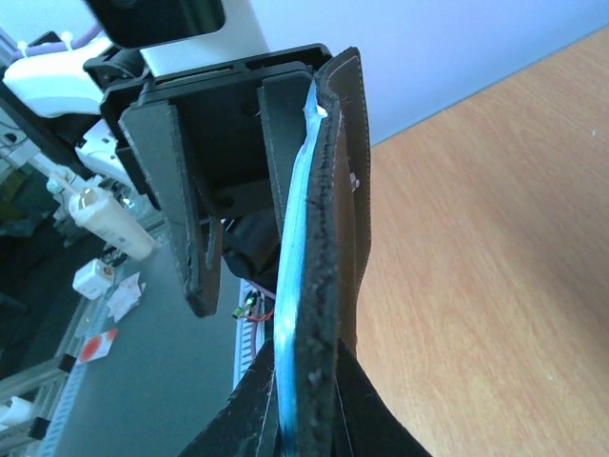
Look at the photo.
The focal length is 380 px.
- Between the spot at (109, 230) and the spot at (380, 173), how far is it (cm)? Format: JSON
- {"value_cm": 53.8}
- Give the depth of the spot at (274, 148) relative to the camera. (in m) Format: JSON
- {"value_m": 0.128}
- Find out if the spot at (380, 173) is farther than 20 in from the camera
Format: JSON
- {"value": true}
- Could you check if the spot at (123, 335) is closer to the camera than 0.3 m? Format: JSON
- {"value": false}
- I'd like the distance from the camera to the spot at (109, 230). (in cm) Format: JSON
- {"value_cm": 74.5}
